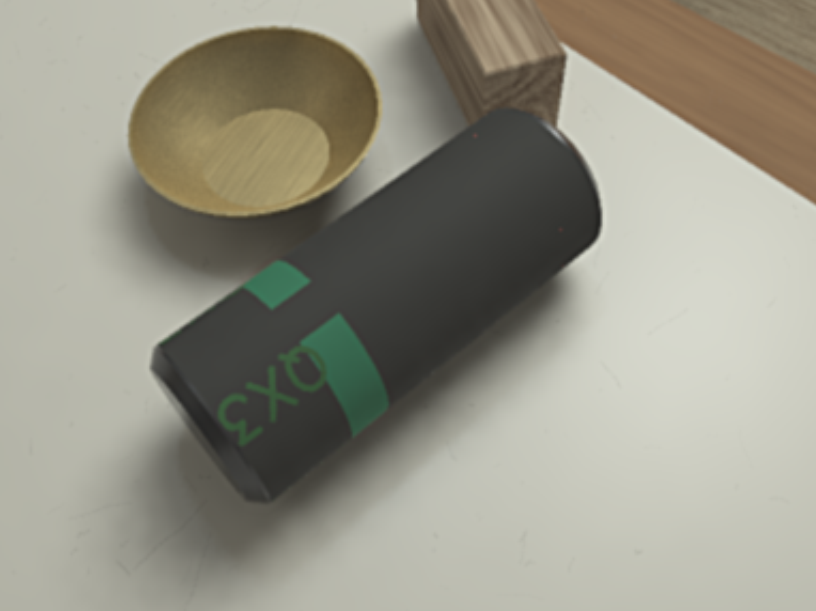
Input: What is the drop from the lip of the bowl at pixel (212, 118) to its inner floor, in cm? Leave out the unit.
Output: 2
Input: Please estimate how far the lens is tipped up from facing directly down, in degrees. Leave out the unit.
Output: 31
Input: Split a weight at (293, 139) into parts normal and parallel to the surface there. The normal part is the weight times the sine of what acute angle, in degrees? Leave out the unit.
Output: 90
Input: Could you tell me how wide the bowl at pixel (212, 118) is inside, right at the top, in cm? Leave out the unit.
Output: 9
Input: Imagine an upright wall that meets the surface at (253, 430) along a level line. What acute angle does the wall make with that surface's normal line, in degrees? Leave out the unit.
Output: 44
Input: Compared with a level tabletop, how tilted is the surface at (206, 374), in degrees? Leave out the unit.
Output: 3
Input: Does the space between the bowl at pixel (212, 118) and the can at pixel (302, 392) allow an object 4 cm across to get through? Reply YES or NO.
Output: NO
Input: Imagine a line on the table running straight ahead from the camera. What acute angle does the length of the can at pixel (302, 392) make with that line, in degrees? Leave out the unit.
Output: 53
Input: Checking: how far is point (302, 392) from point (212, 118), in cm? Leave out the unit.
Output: 15
